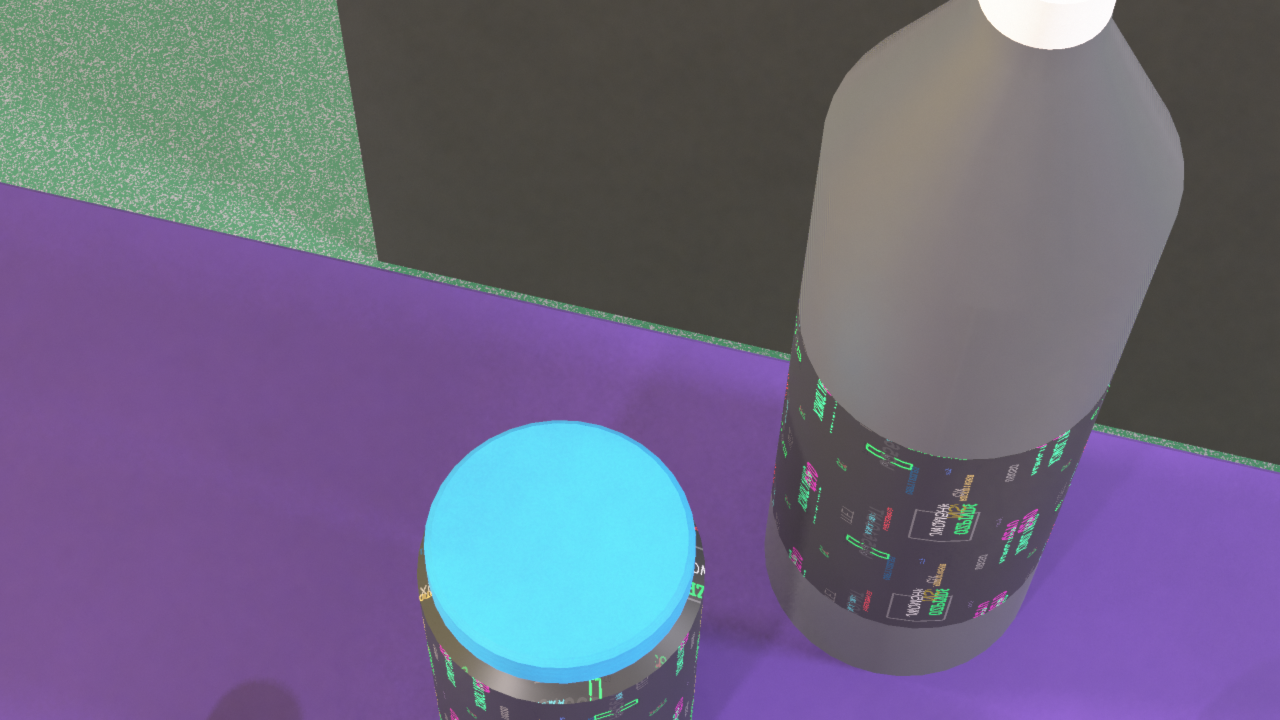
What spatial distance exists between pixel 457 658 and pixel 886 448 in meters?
0.128

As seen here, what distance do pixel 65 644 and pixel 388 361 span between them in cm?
14.4

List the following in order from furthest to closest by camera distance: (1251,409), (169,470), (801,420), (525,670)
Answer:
(1251,409)
(169,470)
(801,420)
(525,670)

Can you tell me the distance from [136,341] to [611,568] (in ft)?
0.839

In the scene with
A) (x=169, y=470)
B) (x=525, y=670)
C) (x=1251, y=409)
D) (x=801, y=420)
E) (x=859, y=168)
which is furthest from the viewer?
(x=1251, y=409)

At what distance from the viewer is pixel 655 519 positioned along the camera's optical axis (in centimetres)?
62.7

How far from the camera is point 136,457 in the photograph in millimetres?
782

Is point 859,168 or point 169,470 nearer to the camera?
point 859,168

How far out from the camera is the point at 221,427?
788mm

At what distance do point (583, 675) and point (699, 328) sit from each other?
2.966 ft

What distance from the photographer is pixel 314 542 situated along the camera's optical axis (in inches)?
30.24

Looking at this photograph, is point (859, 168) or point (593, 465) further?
point (593, 465)

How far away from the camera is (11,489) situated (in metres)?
0.776

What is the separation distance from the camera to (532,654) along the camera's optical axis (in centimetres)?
60.8

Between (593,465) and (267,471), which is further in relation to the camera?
(267,471)

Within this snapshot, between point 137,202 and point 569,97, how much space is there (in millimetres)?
382

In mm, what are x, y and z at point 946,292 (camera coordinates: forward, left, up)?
(545, -72, 16)

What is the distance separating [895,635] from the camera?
720 millimetres

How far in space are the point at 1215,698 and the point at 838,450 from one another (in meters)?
0.187

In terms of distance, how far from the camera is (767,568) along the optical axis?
76.3 cm

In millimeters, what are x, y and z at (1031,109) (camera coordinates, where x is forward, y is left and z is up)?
(516, -87, 56)

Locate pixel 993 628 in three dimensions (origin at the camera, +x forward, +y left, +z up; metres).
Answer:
(0.736, -0.112, -0.085)

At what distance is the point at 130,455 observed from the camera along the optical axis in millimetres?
783
